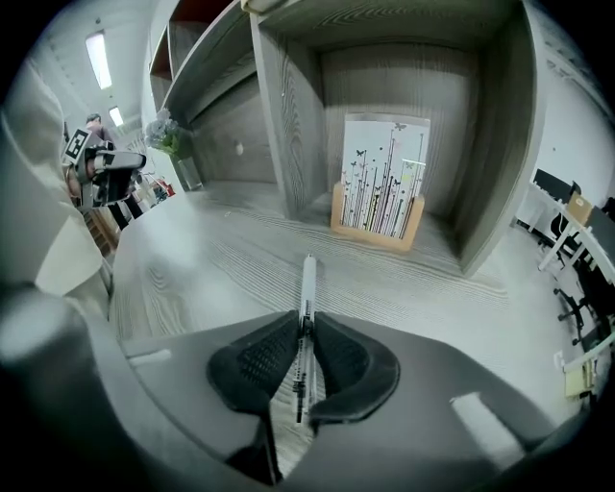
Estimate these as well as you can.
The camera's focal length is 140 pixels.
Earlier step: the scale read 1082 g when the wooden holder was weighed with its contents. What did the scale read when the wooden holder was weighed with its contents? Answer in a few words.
1082 g
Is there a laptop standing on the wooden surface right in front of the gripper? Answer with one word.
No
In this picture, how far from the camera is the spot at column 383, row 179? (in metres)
It's about 0.143 m away.
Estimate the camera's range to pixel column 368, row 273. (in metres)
Its depth is about 0.140 m.
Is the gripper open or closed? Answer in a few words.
Closed on a slim white object
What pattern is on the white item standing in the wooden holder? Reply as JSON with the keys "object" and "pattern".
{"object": "white item in the wooden holder", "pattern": "thin vertical stems with dots and butterflies"}
